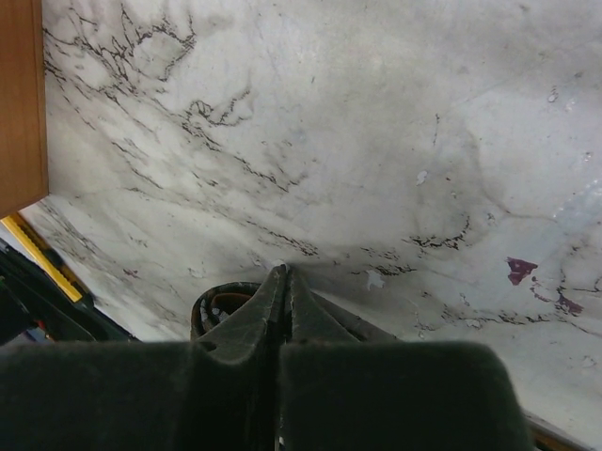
Comparing the spot at (149, 241) and the spot at (373, 289), the more distant object is the spot at (149, 241).
When the spot at (49, 91) and the spot at (542, 302) are compared by camera distance, the farther is the spot at (49, 91).
The spot at (554, 80) has a depth from the camera of 7.9 centimetres.
